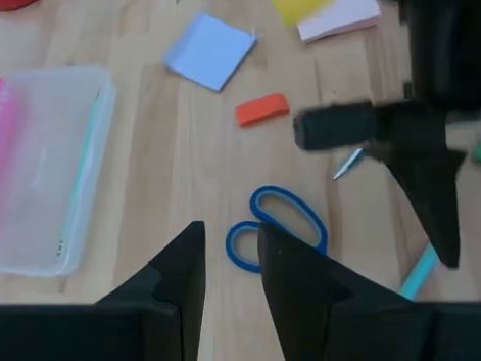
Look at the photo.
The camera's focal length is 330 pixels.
Operator: If the arm must stay on the far side of the pink notepad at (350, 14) from the orange rectangular eraser, which side of the pink notepad should it be on, right or left?
Robot: right
Operator: In a mirrored copy of the camera image, which side of the pink notepad would the orange rectangular eraser appear on: left or right?
Robot: right
